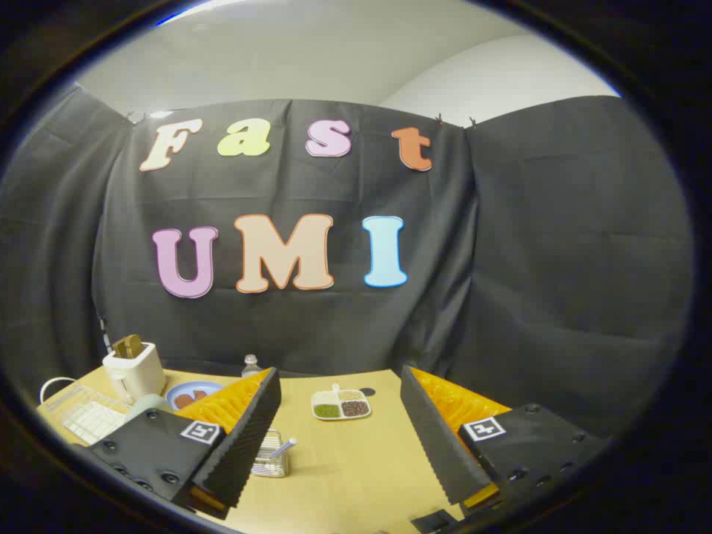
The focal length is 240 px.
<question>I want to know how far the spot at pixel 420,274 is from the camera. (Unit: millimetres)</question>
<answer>Roughly 950 mm.</answer>
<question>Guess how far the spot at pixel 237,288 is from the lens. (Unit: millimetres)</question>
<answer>Roughly 838 mm.</answer>
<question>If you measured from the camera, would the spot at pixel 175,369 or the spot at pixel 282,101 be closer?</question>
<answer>The spot at pixel 175,369 is nearer.</answer>
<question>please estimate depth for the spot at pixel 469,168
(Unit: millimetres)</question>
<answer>The spot at pixel 469,168 sits about 1008 mm away.</answer>
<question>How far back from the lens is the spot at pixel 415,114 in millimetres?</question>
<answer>It's roughly 1014 mm from the lens.</answer>
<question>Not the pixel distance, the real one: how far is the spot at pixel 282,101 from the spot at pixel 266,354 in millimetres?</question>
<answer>Around 1330 mm, point to point.</answer>
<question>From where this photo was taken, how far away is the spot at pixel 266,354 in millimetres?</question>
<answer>Roughly 857 mm from the viewpoint.</answer>
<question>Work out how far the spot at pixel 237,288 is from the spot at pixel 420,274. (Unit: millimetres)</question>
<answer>approx 717 mm</answer>
